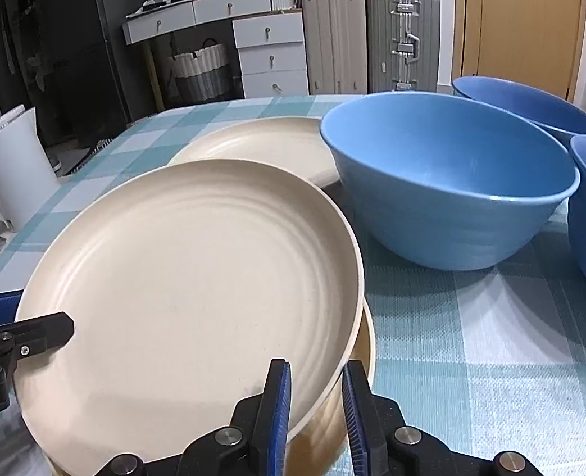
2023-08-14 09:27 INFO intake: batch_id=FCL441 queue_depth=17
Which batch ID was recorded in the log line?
FCL441
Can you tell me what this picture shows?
A gripper's black fingers are at a cream-coloured plate on a cloth-covered table, with more dishes nearby and drawers in the background.
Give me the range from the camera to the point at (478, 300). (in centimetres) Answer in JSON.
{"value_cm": 21.0}
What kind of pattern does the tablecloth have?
Checkered
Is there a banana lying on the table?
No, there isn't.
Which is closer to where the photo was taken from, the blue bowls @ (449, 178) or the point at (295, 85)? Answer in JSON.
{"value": "blue bowls @ (449, 178)"}
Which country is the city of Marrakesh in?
Morocco
